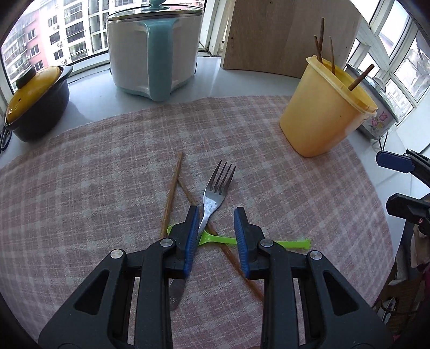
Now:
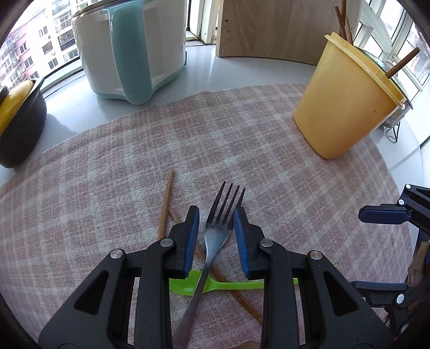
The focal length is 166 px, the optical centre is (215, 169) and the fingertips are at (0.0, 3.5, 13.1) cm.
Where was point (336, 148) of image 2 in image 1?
[312, 148]
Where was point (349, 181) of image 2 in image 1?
[324, 176]
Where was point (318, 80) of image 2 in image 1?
[299, 93]
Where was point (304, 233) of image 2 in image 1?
[281, 209]
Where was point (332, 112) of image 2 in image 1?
[307, 118]
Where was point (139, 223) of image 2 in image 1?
[154, 187]
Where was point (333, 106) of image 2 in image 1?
[309, 114]
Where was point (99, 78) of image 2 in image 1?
[125, 75]
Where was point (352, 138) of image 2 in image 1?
[324, 140]
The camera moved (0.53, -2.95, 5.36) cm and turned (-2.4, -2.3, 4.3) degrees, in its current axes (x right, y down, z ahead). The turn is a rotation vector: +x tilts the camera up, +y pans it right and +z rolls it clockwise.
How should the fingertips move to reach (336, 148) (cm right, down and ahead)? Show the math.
Match in image 1: (312, 148)
Lens distortion: too large to triangulate
Estimated depth ≈ 16.6 cm
Right of the camera ≈ 15.1 cm
Down from the camera ≈ -2.6 cm
Offset = (right, down, depth) - fingertips = (15.1, -2.6, 16.6) - (0.0, 3.5, 13.1) = (15.1, -6.1, 3.5) cm
Between the fingers? no
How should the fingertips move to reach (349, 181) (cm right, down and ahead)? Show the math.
Match in image 1: (324, 176)
Lens distortion: too large to triangulate
Estimated depth ≈ 18.2 cm
Right of the camera ≈ 19.4 cm
Down from the camera ≈ 1.8 cm
Offset = (right, down, depth) - fingertips = (19.4, 1.8, 18.2) - (0.0, 3.5, 13.1) = (19.4, -1.7, 5.1) cm
Between the fingers? no
